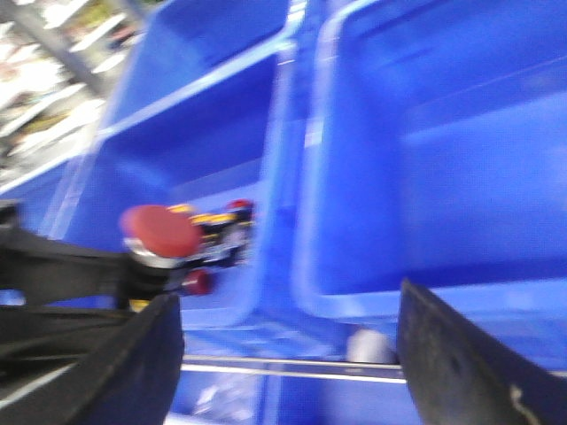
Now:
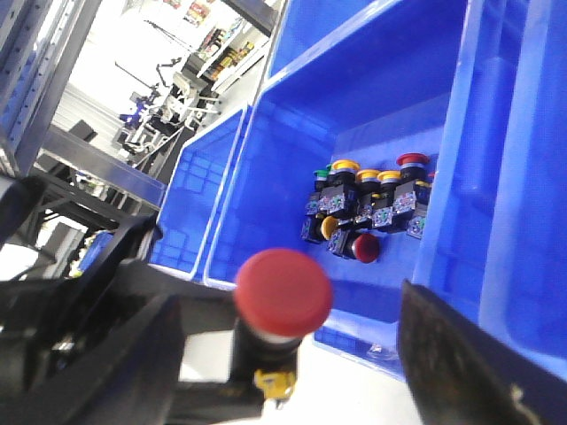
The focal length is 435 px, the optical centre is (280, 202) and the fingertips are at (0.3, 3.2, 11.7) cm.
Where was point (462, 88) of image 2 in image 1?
[277, 138]
